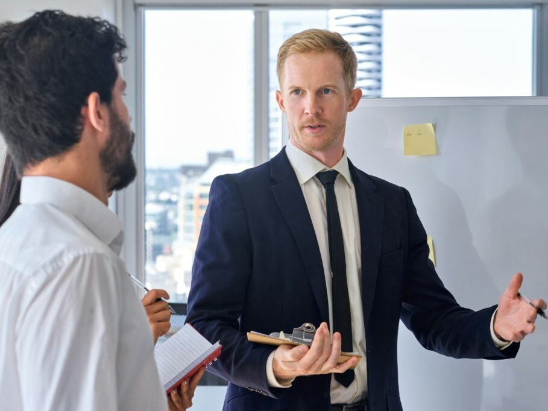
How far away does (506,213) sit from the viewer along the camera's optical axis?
2.21m

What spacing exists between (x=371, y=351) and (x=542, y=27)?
207cm

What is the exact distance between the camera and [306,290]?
1.40m

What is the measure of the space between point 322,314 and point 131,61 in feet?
6.11

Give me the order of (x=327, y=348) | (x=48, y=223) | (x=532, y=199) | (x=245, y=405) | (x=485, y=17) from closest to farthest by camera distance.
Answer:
1. (x=48, y=223)
2. (x=327, y=348)
3. (x=245, y=405)
4. (x=532, y=199)
5. (x=485, y=17)

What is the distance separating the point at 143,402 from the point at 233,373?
0.51 metres

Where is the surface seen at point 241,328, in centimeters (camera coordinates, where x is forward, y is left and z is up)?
(143, 8, -29)

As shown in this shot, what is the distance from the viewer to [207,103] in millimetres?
2824

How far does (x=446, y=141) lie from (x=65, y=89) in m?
1.72

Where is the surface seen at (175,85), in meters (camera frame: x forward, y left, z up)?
(2.83, 0.47, 0.57)

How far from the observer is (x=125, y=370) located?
775mm

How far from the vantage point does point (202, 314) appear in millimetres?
1372

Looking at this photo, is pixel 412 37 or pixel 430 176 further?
pixel 412 37

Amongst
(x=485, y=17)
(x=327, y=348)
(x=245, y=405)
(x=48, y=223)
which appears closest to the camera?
(x=48, y=223)

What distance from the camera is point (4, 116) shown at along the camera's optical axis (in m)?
0.83

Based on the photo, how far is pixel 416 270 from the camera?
159 cm

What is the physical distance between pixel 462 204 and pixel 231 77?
1.24 metres

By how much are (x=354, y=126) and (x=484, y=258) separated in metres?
0.69

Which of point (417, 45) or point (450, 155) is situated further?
point (417, 45)

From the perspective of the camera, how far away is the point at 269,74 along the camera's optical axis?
9.22 feet

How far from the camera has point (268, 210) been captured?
1.46 meters

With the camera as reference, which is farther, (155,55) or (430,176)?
(155,55)

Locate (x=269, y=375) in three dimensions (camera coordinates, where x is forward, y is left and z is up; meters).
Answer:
(1.24, 0.01, -0.35)
